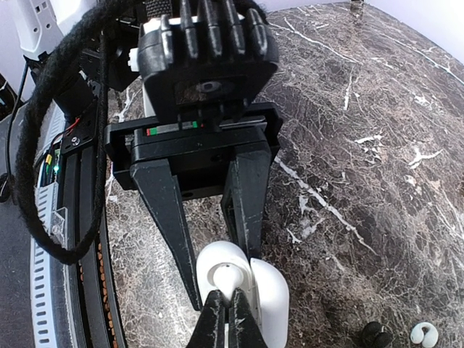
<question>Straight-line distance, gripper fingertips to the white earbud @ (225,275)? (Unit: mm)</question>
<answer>11 mm</answer>
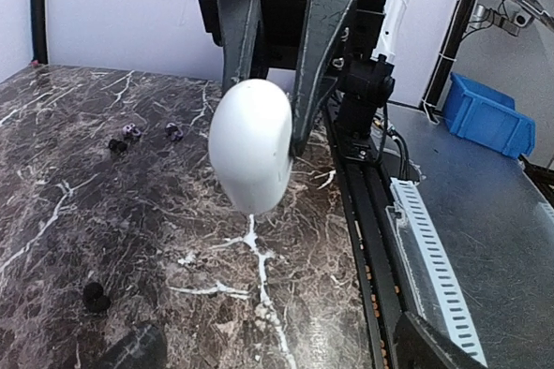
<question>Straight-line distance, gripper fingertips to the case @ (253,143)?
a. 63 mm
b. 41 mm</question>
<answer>a</answer>
